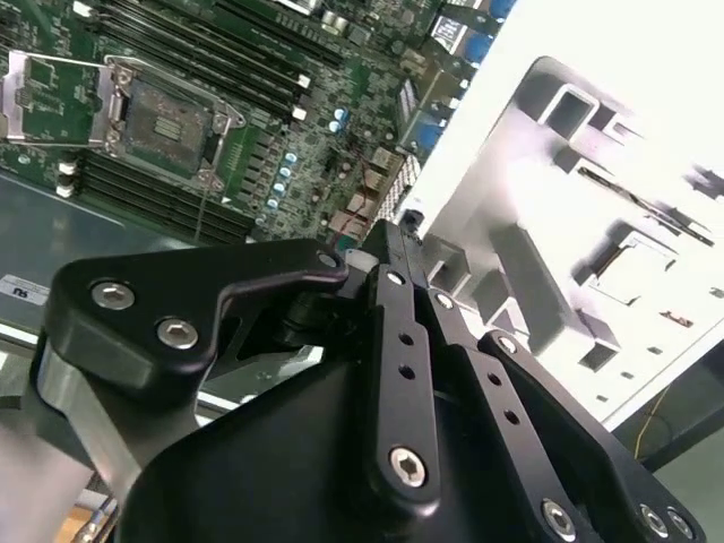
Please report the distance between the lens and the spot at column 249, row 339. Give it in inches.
Relative to the camera, the spot at column 249, row 339 sits at a depth of 4.2 in.

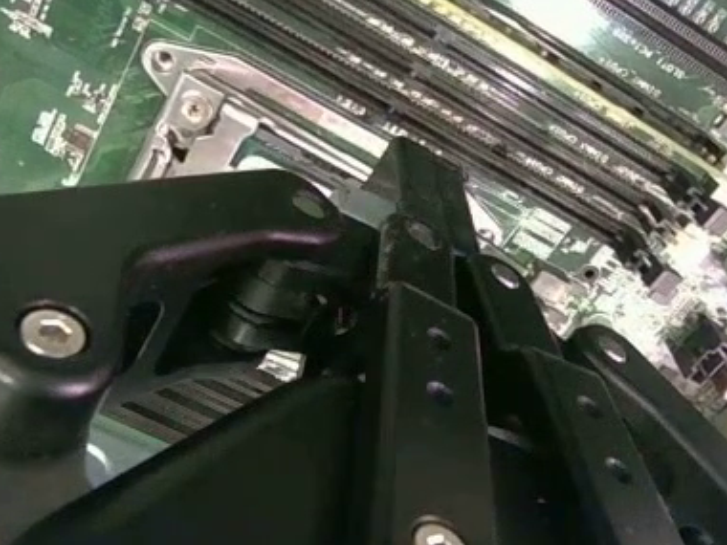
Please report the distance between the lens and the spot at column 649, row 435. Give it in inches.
Relative to the camera, the spot at column 649, row 435 sits at a depth of 4.3 in.

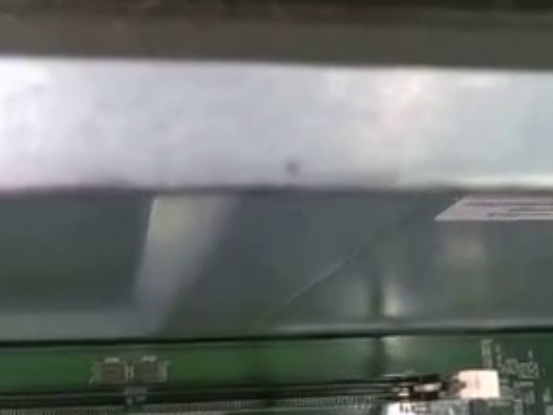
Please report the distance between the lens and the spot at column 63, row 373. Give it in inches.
Relative to the camera, the spot at column 63, row 373 sits at a depth of 6.9 in.

